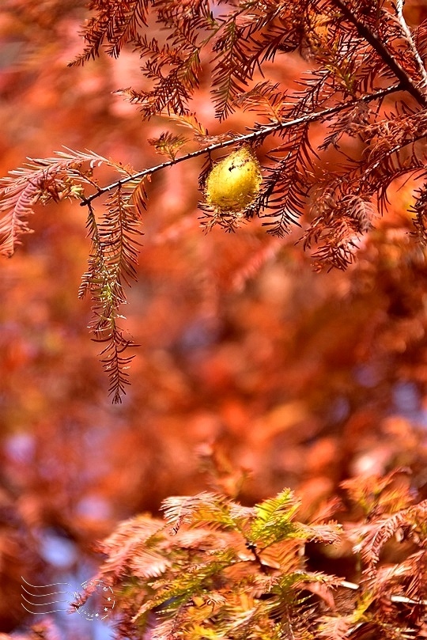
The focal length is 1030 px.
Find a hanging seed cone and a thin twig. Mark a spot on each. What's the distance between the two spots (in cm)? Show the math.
Hanging seed cone: at (234, 181), depth ~ 40.6 cm
Thin twig: at (246, 140), depth ~ 41.6 cm
Difference across the image ~ 1.9 cm
Depth difference = 41.6 - 40.6 = 1.0 cm
Total distance = sqrt(difference across the image**2 + depth difference**2) = sqrt(1.9**2 + 1.0**2) = 2.1 cm
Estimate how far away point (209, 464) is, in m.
0.547
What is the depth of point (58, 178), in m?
0.412
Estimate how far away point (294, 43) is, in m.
0.406
